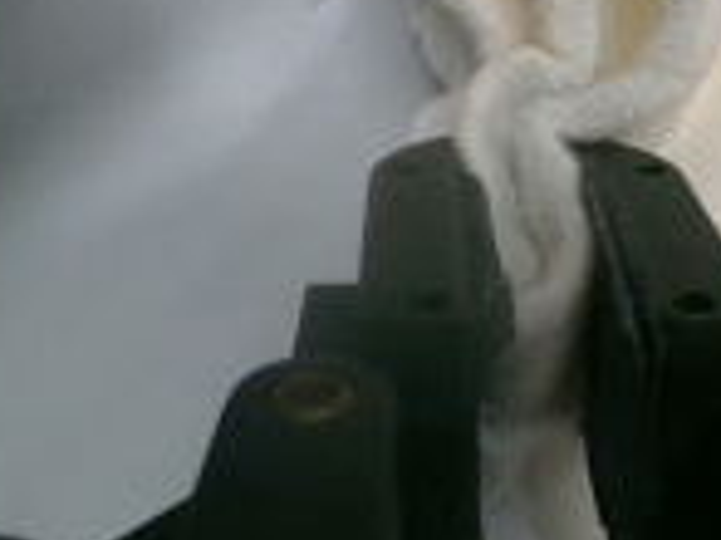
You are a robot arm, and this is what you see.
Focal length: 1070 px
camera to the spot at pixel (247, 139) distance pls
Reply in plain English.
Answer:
11.9 centimeters from the camera.
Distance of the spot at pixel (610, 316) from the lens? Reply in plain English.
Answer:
Roughly 8.0 centimeters from the viewpoint.
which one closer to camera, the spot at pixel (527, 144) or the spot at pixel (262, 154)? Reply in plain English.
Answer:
The spot at pixel (527, 144) sits closer.
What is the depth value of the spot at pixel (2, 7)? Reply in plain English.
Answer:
Looks like 11.5 centimeters.
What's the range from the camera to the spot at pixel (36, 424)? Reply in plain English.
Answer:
Around 10.8 centimeters.
